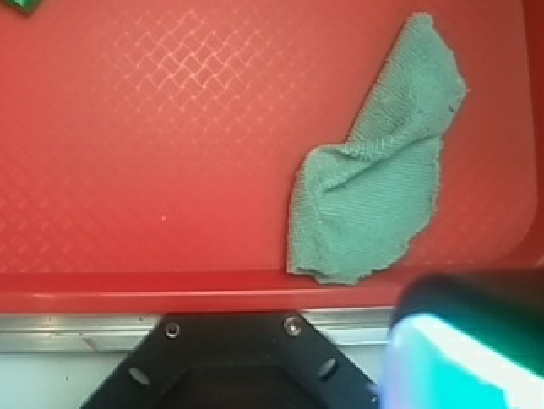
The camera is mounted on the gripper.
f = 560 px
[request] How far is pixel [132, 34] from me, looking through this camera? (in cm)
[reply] Roughly 28.3 centimeters from the viewpoint.
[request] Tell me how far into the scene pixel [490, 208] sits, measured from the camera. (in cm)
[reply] Around 31.1 centimeters.
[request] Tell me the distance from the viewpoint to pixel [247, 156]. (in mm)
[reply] That's 291 millimeters.
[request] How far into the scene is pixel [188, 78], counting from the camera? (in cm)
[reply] It's about 28.7 centimeters away.
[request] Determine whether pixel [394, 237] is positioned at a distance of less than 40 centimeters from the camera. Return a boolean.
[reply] True
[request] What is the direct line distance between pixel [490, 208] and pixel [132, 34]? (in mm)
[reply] ~211 millimeters
